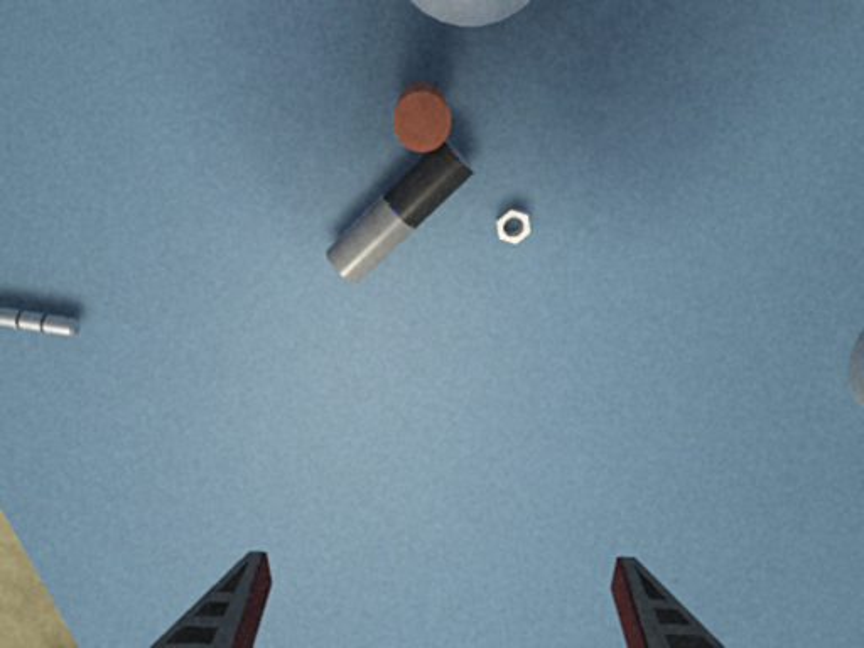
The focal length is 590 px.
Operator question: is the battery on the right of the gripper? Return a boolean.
False
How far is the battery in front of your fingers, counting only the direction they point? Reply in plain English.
The fingertips would come level with the battery after a forward move of 8.3 centimeters.
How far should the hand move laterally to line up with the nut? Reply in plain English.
For the fingers to line up with the nut, the hand should shift 2.3 centimeters right.
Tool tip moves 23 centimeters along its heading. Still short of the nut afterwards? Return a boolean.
False
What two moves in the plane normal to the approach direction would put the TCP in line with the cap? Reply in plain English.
Getting the TCP in line with the cap takes 0.6 centimeters left and 7.9 centimeters up.
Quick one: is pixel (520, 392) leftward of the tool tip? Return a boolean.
False
